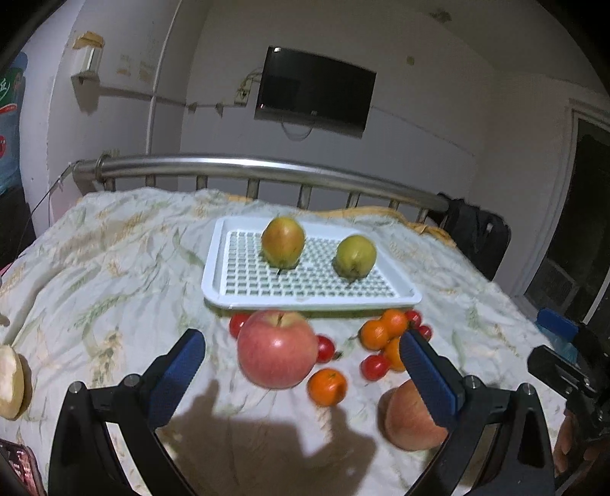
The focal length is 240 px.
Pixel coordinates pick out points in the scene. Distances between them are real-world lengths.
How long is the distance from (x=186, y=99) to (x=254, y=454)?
175.8 cm

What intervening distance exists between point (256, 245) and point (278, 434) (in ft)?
1.03

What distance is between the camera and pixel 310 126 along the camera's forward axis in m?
1.42

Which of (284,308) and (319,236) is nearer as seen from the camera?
(284,308)

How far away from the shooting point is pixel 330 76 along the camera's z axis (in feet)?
3.84

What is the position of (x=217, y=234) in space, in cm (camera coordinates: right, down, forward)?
(-13.9, -4.8, 37.2)

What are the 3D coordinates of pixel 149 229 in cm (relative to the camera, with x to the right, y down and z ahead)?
(-29.1, -6.5, 37.8)

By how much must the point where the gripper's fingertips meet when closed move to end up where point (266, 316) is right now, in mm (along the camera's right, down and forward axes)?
(-31, 13, 73)

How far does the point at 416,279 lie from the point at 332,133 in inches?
55.46

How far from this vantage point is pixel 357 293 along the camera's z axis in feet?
1.15

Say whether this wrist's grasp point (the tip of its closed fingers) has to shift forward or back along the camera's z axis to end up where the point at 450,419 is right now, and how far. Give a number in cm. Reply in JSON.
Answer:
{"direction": "back", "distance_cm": 7.5}

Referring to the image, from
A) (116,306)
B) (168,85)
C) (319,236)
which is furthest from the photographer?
(168,85)

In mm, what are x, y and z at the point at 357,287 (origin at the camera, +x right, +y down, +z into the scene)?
(88, 39, 363)

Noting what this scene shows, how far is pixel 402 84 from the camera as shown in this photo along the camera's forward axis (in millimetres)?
1294

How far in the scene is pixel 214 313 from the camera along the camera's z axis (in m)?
0.27

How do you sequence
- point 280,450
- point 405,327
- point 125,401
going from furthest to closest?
point 405,327, point 280,450, point 125,401

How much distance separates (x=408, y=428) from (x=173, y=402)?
17.2cm

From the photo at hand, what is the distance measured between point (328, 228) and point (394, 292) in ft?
0.67

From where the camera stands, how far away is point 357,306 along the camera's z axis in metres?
0.29

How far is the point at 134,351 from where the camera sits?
0.18 meters

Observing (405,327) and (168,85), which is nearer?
(405,327)

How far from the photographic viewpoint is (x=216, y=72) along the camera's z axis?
1083 mm

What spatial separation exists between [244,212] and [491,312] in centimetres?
58.5

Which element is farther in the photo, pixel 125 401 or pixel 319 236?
pixel 319 236

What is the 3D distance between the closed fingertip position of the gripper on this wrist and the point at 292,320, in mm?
78

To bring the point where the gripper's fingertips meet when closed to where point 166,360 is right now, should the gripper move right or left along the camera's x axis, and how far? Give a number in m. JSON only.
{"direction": "left", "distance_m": 0.053}

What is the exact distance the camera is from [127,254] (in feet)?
1.02
